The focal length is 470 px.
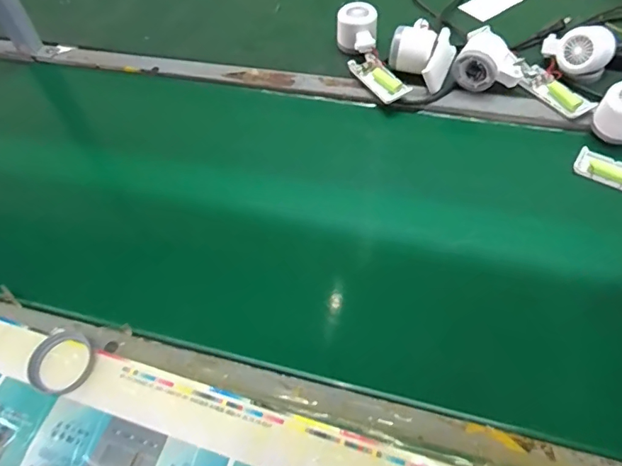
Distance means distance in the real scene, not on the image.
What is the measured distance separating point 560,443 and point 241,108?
57.8 cm

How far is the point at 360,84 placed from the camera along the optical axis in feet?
2.245

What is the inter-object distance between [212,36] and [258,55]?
0.328 feet

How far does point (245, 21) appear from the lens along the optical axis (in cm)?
78.9

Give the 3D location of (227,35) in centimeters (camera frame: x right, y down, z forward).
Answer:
(-13.7, -32.2, 77.1)

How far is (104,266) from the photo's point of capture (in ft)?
2.461

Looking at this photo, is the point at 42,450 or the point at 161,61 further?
the point at 161,61

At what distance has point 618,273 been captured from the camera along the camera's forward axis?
498 mm

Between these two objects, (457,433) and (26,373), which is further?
(26,373)

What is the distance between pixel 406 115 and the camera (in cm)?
64.3

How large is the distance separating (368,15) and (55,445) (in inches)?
25.66

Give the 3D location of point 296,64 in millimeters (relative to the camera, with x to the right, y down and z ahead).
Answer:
(-22, -257, 719)

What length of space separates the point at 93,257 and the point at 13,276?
11.2 centimetres

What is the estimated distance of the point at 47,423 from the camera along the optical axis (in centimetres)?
42.5

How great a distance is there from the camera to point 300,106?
69.5 centimetres

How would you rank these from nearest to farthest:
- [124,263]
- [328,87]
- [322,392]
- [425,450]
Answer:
[425,450] → [322,392] → [328,87] → [124,263]

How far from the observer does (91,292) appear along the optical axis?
74.2 centimetres

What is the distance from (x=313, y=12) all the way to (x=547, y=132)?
16.93 inches

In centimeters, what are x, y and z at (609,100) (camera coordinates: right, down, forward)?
(36.2, -16.0, 57.2)

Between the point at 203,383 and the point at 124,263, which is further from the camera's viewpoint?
the point at 124,263

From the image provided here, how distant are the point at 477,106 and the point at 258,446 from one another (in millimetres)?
508

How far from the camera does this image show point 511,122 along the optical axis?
0.629m

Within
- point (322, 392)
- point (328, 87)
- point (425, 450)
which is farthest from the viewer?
point (328, 87)
